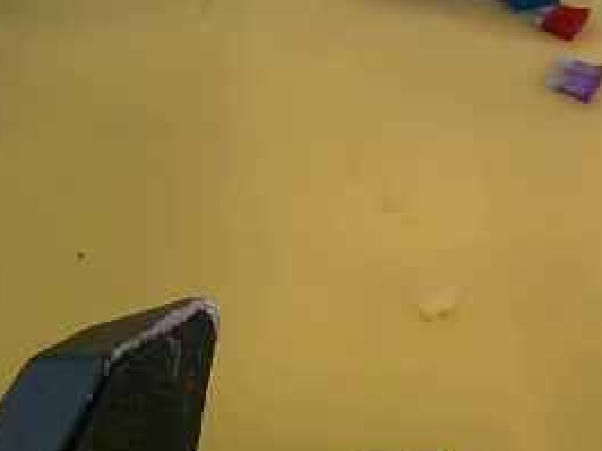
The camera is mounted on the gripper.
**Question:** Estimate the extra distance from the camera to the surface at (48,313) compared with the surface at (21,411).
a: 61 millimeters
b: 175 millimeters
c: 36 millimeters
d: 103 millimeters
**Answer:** b

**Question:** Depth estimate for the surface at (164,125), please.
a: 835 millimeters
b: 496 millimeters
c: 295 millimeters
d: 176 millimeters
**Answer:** c

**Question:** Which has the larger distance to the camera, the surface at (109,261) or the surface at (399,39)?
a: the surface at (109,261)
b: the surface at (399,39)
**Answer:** b

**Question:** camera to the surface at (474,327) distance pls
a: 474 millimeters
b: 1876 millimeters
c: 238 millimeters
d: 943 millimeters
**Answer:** c

